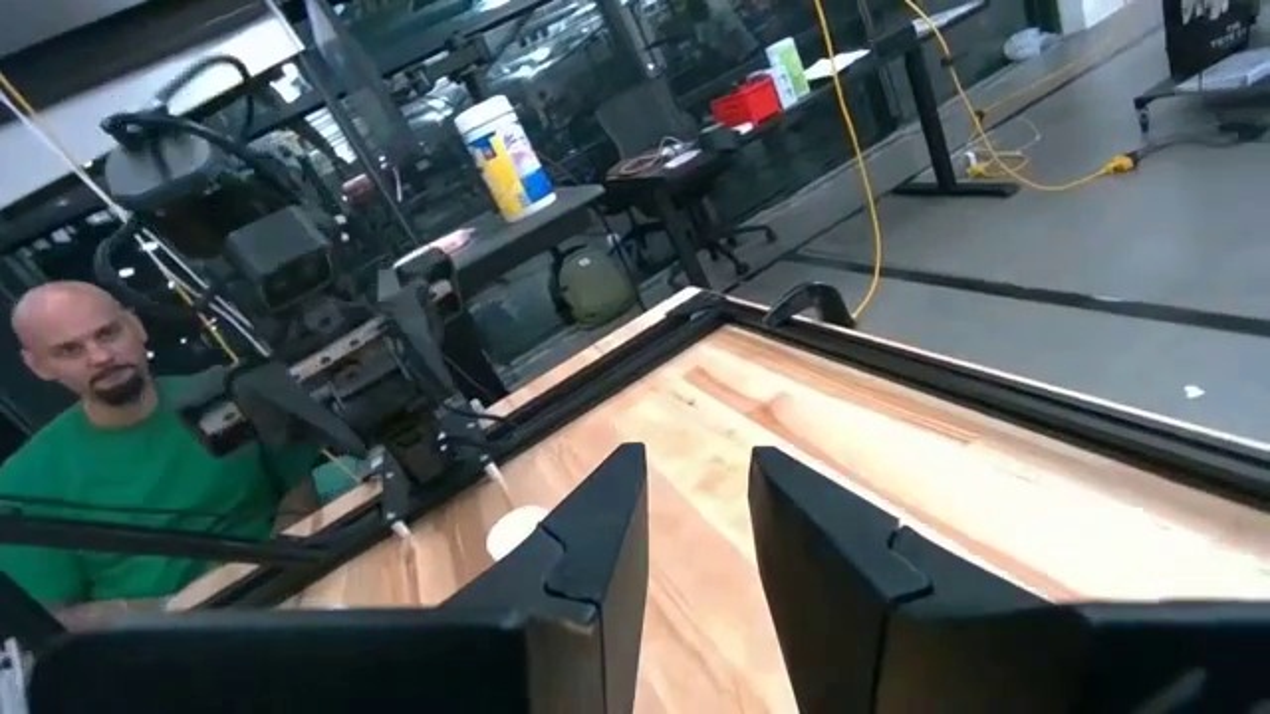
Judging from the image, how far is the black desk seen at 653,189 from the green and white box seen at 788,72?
Around 663mm, point to point.
